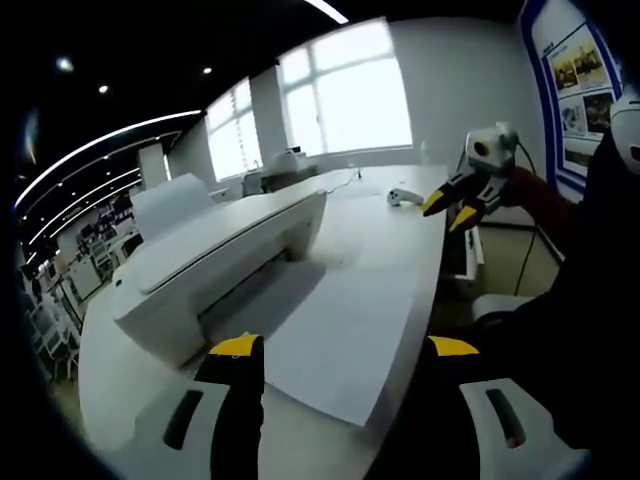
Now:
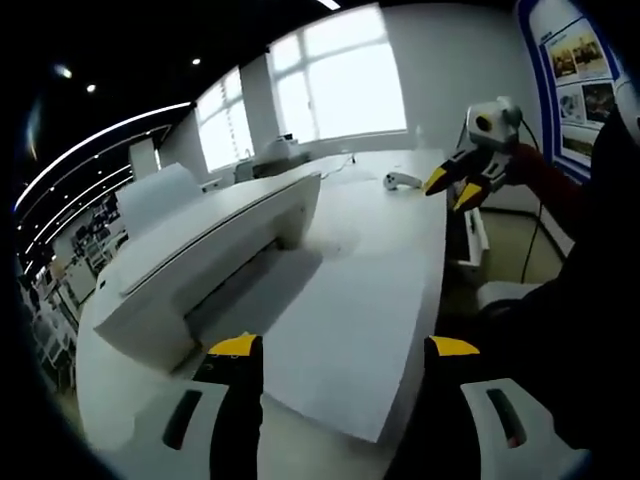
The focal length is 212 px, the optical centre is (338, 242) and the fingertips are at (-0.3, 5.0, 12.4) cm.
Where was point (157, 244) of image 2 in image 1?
[174, 250]
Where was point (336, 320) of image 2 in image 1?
[337, 324]
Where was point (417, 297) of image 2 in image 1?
[406, 313]
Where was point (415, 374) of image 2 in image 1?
[402, 377]
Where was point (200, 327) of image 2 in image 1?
[210, 328]
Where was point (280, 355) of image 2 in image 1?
[285, 354]
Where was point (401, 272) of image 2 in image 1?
[398, 283]
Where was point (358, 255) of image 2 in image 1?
[362, 267]
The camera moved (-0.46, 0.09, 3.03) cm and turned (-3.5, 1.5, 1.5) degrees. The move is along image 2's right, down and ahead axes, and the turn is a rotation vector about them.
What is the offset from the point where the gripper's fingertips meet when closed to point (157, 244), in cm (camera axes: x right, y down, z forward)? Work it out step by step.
In image 1: (174, 250)
Lens distortion: too large to triangulate
Depth by eye ≈ 19.8 cm
Right of the camera ≈ -23.4 cm
Down from the camera ≈ 0.3 cm
Offset = (right, down, depth) - fingertips = (-23.4, 0.3, 19.8) - (-0.3, 5.0, 12.4) = (-23.1, -4.7, 7.4) cm
Is that point where the fingertips would close? no
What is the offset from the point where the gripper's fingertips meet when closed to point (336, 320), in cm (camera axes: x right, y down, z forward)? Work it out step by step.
In image 1: (337, 324)
Lens distortion: too large to triangulate
Depth by eye ≈ 20.4 cm
Right of the camera ≈ -0.2 cm
Down from the camera ≈ 7.9 cm
Offset = (right, down, depth) - fingertips = (-0.2, 7.9, 20.4) - (-0.3, 5.0, 12.4) = (0.1, 2.9, 8.0) cm
Is that point where the fingertips would close? no
